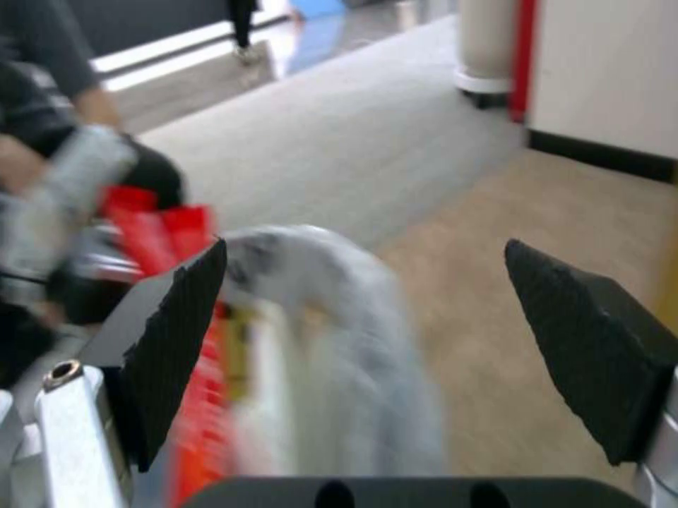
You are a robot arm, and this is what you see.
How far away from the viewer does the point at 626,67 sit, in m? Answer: Around 0.880m
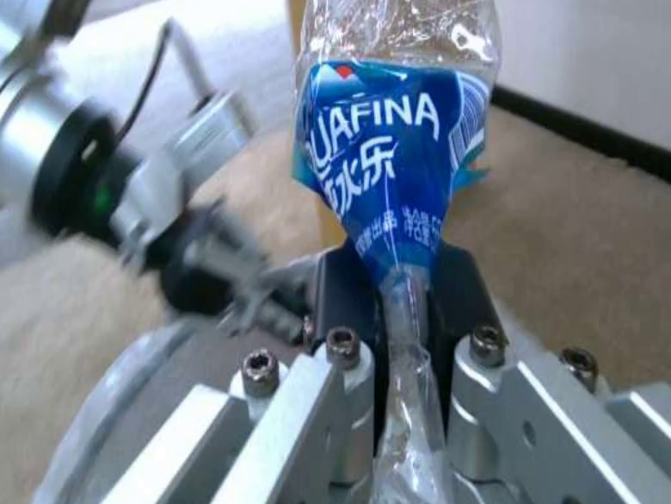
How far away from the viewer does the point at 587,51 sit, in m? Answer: Around 0.917m
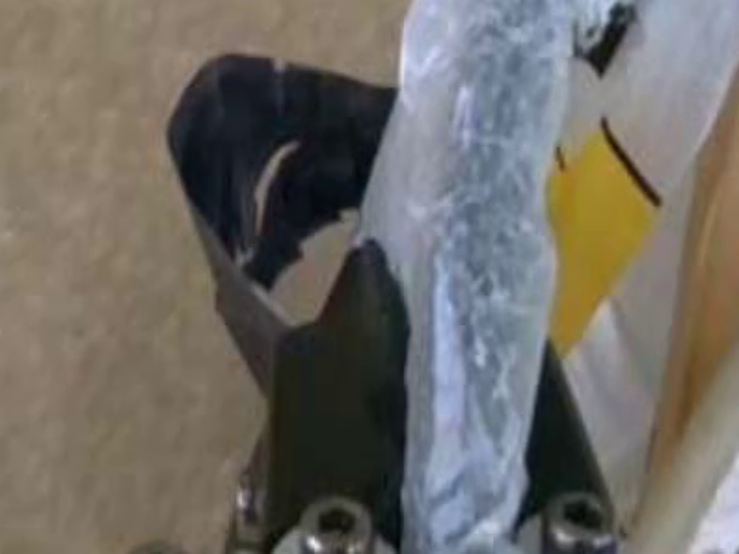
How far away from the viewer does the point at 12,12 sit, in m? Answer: Around 0.444m
